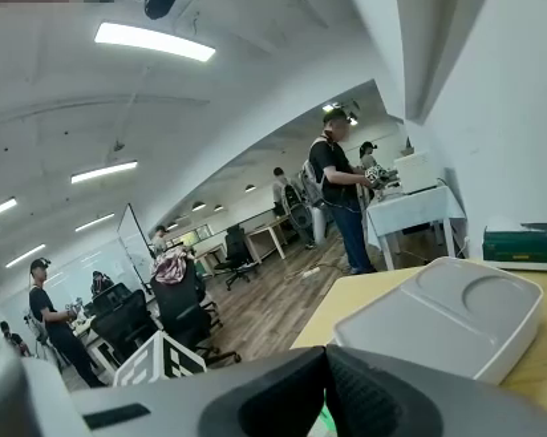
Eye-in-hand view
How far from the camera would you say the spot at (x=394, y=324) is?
0.21 m

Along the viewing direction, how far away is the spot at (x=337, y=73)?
2.20 m

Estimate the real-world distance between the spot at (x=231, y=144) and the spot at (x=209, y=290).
2.78 m

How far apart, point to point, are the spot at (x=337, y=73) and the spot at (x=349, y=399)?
2.95 m

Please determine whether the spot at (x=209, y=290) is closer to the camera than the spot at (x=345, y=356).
no

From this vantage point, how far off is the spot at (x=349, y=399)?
0.06 m

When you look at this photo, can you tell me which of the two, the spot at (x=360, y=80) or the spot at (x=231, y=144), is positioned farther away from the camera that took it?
the spot at (x=231, y=144)

